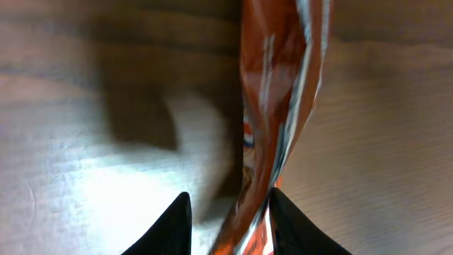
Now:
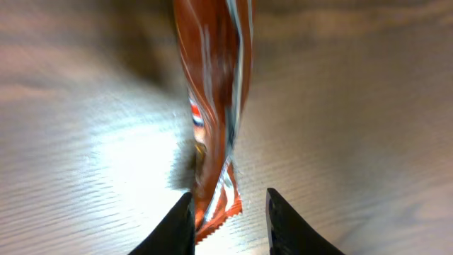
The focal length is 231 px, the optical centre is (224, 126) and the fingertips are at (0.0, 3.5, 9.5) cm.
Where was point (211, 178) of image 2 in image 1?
[250, 207]
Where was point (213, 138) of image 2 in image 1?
[261, 161]
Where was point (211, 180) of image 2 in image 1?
[250, 210]
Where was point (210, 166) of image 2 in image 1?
[252, 194]
